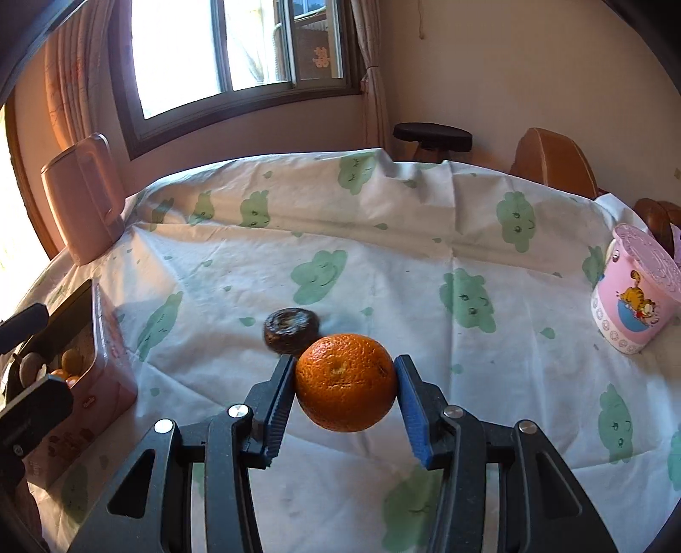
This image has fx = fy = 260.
Query: distance between the spot at pixel <334, 208> and the spot at pixel <127, 379>? Answer in mm. Digits only.
Result: 247
Query: Tell me how far it is between the spot at pixel <293, 329> and the spot at pixel <530, 126>. Answer in mm. Digits only.
Result: 2324
Query: Camera-to-spot at pixel <127, 379> range? Answer in mm. Digits only.
Result: 137
Query: the spot at pixel <223, 497> further than 20mm from cam
True or false?
Result: true
